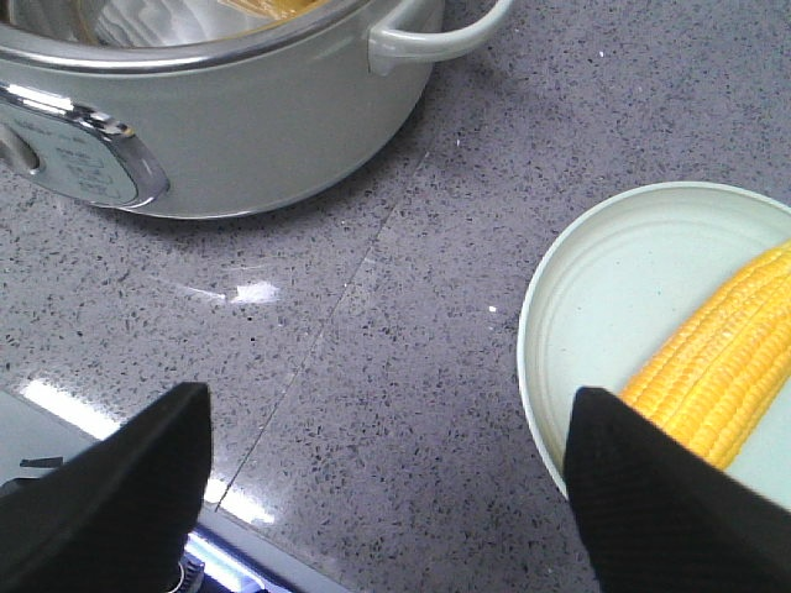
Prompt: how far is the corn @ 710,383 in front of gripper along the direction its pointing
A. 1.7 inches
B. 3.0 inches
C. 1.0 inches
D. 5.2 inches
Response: D.

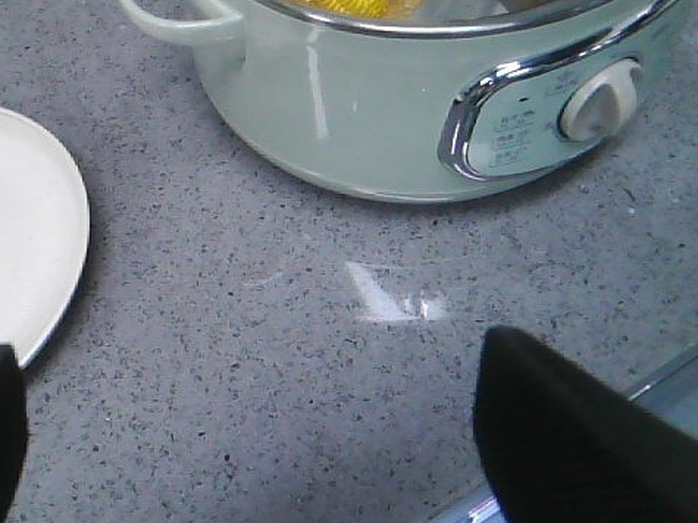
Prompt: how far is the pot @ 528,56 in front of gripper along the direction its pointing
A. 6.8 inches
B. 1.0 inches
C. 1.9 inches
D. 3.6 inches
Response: A.

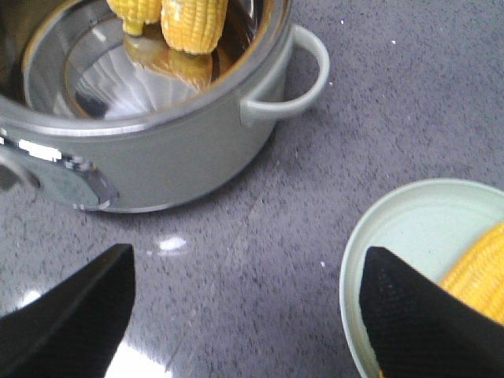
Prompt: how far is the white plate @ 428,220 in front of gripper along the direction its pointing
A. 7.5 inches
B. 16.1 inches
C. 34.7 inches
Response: A.

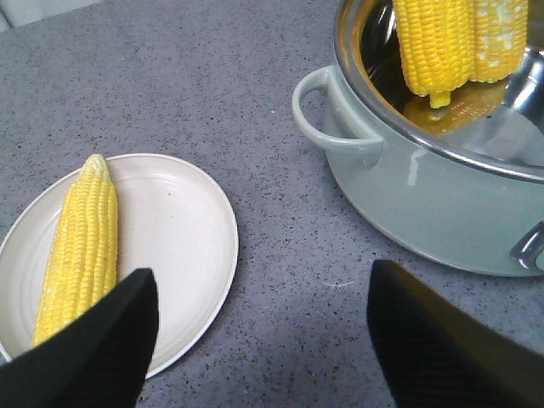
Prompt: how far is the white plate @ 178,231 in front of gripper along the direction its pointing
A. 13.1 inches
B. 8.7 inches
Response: B.

